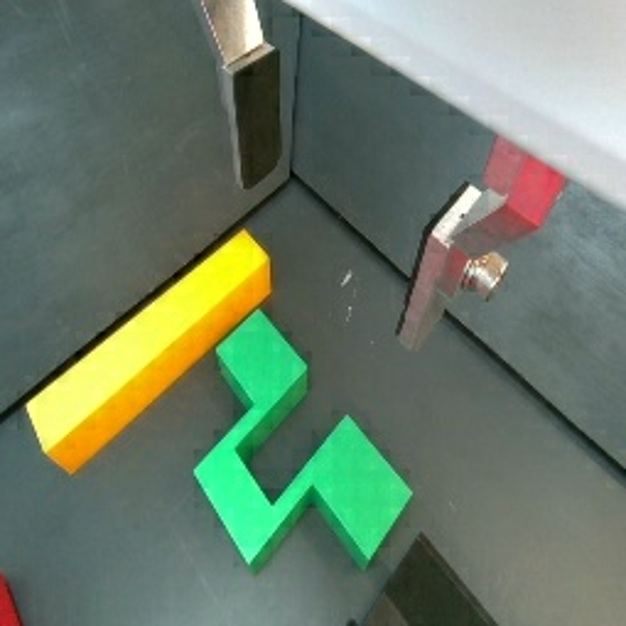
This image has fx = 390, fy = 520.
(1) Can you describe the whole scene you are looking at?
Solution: I'm looking down into the corner of a dark grey bin or walled area. A long yellow bar lies along one wall, with an angular green block beside it and a bit of something red at the lower left edge. Gripper fingers and a pale grey surface come into view from the top and right.
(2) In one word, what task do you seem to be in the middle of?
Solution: Sorting
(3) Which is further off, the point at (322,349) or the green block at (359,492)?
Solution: The point at (322,349).
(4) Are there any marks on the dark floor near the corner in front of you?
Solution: Yes, there are a few small whitish scuffs on it.
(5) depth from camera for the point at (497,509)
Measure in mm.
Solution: 281 millimeters.
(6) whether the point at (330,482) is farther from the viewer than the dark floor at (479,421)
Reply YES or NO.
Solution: NO.
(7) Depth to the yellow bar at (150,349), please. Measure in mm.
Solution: 294 millimeters.
